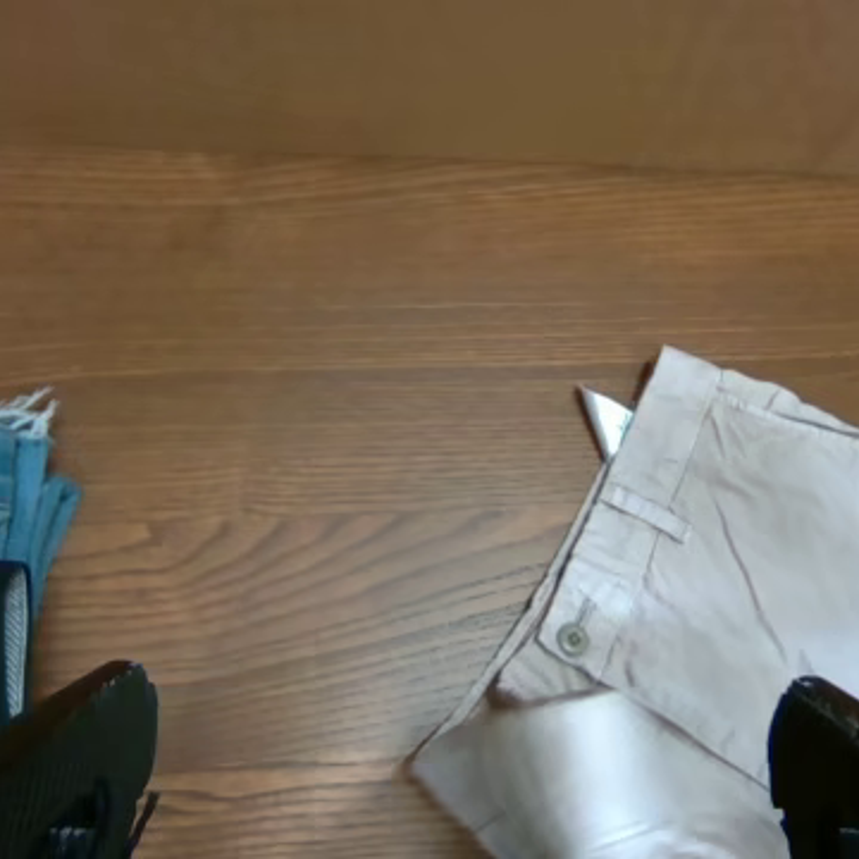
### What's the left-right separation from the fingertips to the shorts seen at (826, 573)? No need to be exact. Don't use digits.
right by twenty-one centimetres

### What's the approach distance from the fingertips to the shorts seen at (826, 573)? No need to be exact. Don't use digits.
thirty centimetres

